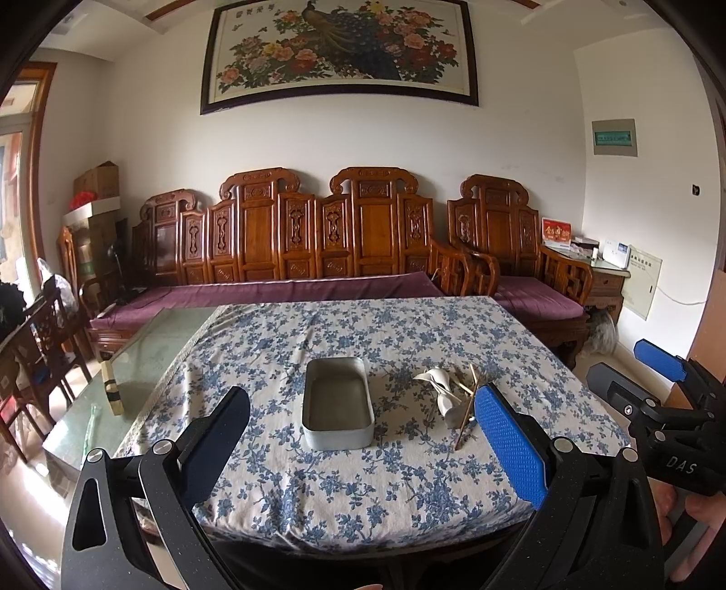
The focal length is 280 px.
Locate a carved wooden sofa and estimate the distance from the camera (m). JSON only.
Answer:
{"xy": [308, 236], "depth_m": 1.582}

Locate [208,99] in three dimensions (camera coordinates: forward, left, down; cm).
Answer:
(122.5, 100.8, -137.1)

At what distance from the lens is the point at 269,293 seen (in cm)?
140.5

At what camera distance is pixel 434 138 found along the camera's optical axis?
1464mm

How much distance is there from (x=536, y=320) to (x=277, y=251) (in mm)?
1457

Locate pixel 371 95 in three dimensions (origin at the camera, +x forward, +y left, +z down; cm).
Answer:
(134.1, -5.3, -129.8)

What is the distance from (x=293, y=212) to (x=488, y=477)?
5.191 ft

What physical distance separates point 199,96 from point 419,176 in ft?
5.242

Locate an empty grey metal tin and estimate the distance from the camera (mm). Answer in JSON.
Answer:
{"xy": [338, 409], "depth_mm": 528}

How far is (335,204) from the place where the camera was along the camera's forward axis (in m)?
1.557

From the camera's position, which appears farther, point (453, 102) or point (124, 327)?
point (453, 102)

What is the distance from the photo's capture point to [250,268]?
5.234 feet

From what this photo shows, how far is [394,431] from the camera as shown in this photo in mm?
476

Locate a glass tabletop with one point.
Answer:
[149, 363]

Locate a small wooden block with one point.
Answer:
(112,390)

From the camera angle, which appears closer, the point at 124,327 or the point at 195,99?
the point at 124,327

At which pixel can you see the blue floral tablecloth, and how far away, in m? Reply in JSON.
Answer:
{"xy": [317, 499], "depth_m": 0.343}

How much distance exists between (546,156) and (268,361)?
85.31 inches

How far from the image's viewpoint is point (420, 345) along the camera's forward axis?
0.742 m

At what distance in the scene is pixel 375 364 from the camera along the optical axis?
0.667 m

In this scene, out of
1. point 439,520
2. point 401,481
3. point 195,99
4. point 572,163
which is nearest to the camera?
point 439,520

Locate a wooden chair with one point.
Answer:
[41, 345]

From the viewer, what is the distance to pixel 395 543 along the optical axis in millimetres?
300
